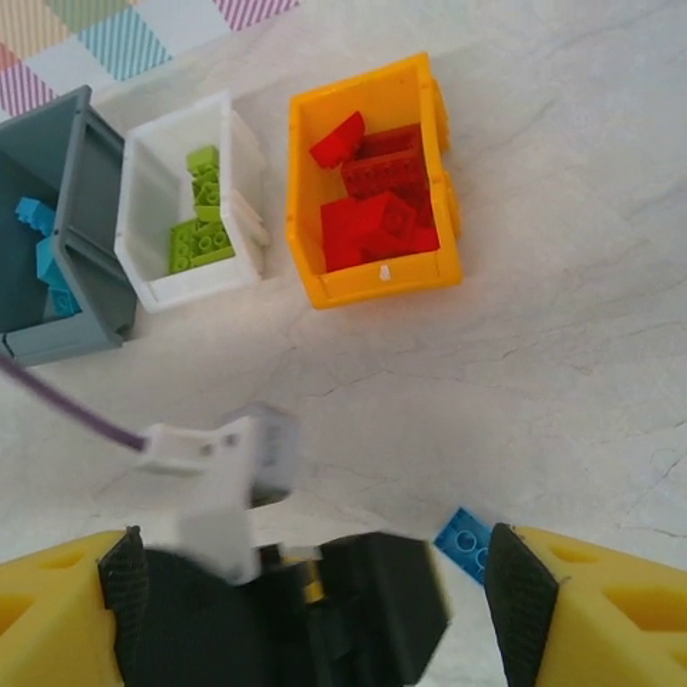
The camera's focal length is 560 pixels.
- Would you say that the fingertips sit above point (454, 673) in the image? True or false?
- True.
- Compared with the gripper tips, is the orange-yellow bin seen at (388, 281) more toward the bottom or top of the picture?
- Top.
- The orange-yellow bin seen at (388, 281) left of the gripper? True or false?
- False.
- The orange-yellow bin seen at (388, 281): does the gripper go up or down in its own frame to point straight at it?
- Down.
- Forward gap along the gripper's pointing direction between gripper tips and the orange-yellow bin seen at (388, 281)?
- 0.338m.
